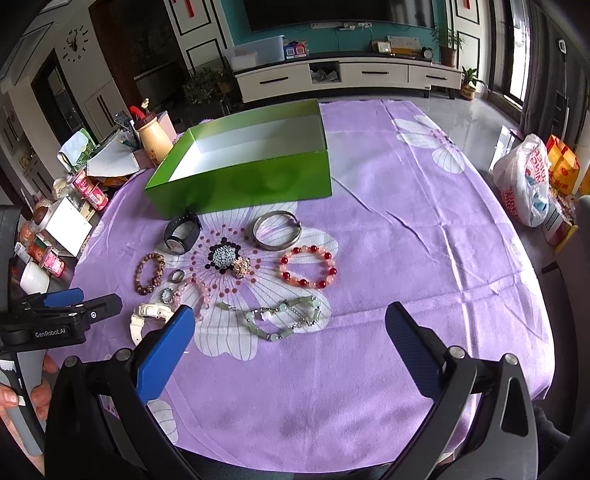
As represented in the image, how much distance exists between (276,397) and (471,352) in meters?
0.192

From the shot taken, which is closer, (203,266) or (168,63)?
(203,266)

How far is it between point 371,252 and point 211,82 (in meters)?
2.082

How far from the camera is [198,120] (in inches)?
62.69

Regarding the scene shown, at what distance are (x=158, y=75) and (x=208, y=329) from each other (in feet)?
12.596

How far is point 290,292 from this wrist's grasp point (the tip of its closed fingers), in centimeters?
10.5

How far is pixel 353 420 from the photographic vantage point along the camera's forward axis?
14.3 centimetres

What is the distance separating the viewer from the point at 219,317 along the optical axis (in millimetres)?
230

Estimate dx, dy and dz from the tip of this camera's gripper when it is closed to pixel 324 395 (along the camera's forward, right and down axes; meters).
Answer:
(0.035, 0.028, 0.099)

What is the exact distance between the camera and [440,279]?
0.663ft

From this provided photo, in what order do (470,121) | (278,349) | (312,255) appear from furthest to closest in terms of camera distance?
(470,121) → (312,255) → (278,349)

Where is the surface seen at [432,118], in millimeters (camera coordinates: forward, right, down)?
(1285, 1059, -918)

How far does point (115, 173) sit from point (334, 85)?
1765 millimetres

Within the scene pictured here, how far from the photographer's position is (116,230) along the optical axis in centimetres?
37.3

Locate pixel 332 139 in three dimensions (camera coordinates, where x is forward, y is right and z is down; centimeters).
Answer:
(39.6, 7.6, -19.0)

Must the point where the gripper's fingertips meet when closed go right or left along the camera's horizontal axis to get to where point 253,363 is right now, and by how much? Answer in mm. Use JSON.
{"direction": "left", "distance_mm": 37}

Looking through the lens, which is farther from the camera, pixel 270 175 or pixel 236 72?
pixel 236 72

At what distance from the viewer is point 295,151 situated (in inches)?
15.16

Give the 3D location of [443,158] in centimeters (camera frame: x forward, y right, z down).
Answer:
(31.5, 26.7, -14.3)

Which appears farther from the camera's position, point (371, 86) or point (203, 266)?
point (371, 86)

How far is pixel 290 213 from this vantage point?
29.2 cm

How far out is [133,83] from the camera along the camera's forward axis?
5.554 feet

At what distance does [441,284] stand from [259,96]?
1.957m

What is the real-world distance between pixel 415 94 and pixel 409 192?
200.4 cm

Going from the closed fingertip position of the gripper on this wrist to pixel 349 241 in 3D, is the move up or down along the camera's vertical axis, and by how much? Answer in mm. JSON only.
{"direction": "up", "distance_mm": 36}

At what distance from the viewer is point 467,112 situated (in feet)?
4.415

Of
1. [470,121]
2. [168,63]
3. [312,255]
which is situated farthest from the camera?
[168,63]
